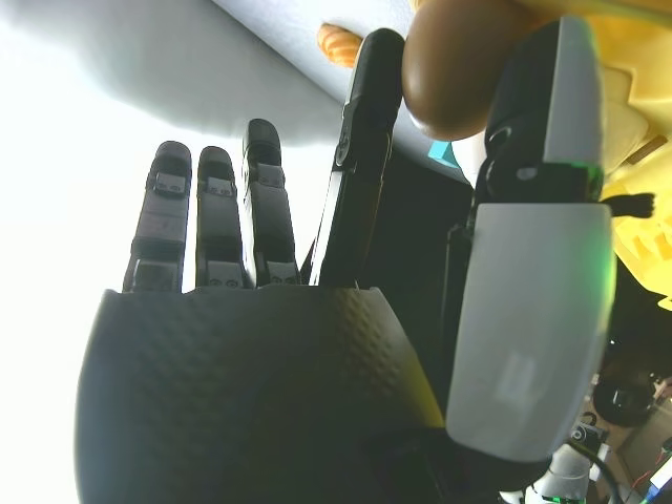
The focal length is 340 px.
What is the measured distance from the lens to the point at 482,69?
79 millimetres

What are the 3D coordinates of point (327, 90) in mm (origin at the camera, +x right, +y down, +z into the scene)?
(-15, -220, 424)

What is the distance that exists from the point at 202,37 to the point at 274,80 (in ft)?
0.297

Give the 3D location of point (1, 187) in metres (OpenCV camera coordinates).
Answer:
(-0.247, -0.054, 0.231)

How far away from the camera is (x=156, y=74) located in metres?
0.277

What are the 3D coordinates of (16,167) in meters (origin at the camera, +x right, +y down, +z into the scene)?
(-0.238, -0.069, 0.233)

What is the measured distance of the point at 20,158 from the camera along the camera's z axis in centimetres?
23.3

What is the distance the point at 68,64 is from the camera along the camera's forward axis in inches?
9.16

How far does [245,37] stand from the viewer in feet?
1.066

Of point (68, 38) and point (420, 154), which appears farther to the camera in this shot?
point (420, 154)

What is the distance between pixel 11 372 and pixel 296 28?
0.384 metres

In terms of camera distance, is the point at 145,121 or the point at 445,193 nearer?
the point at 145,121

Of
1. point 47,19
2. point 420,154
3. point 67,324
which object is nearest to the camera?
point 47,19

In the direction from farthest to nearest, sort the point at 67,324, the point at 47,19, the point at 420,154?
the point at 420,154
the point at 67,324
the point at 47,19

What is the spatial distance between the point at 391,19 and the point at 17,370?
0.407 m

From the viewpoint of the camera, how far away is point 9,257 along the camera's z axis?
25.0 centimetres

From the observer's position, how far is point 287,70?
1.235 feet

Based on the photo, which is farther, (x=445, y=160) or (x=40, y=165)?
(x=445, y=160)

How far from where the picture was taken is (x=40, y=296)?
0.906ft

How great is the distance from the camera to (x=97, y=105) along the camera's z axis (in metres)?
0.255

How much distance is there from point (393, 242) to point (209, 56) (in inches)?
17.70

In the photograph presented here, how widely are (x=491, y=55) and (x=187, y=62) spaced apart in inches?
11.98

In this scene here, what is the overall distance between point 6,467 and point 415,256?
0.622m
